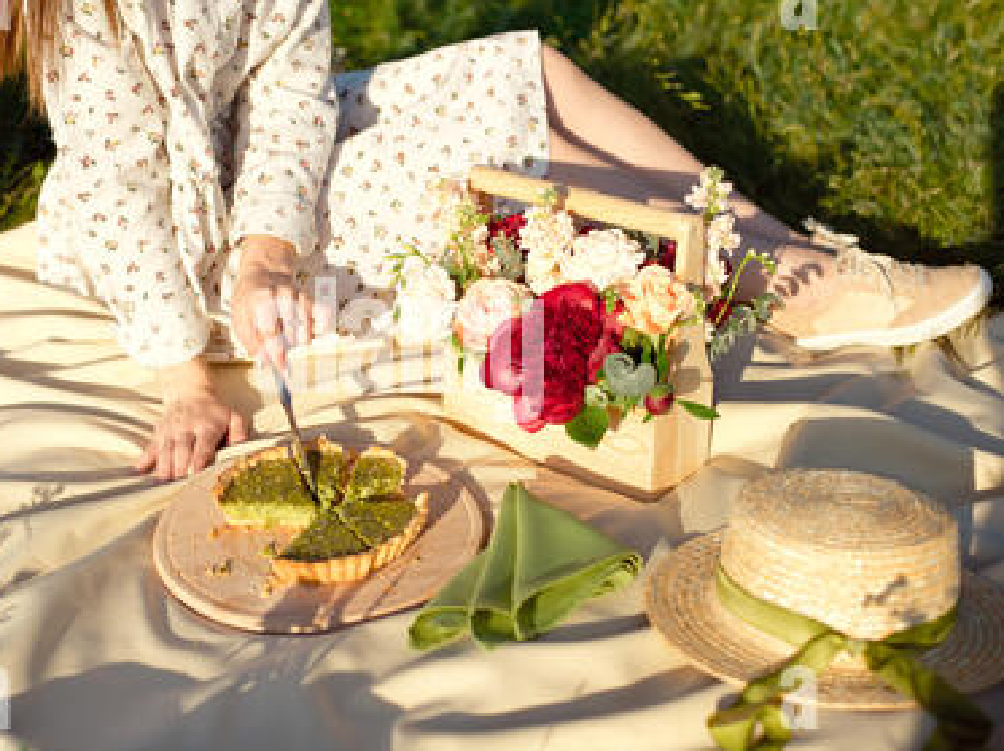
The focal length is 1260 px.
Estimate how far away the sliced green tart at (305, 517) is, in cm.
202.0
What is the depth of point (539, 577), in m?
1.791
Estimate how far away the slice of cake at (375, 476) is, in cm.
206.8
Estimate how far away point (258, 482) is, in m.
2.031
